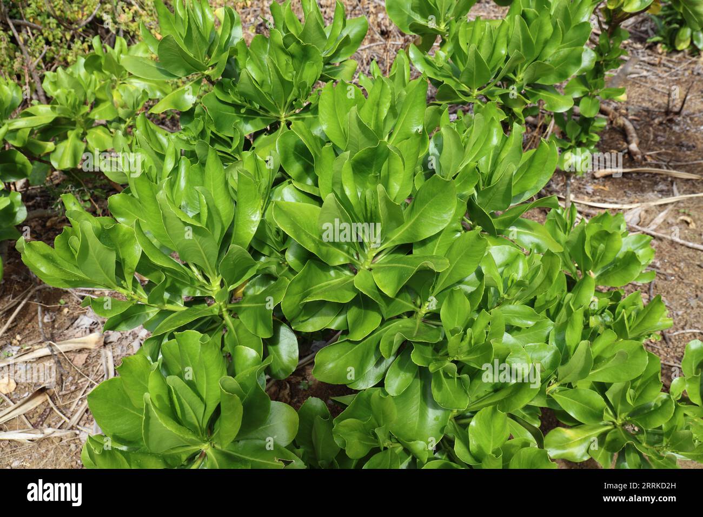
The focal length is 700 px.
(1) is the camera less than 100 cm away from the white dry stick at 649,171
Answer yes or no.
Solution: no
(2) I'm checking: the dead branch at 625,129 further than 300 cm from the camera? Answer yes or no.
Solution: no
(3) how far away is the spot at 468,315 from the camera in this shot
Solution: approximately 73 cm
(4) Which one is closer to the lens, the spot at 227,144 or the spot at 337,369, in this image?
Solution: the spot at 337,369
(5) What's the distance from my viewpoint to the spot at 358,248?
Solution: approximately 76 cm
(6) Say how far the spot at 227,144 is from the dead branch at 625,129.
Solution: approximately 107 cm
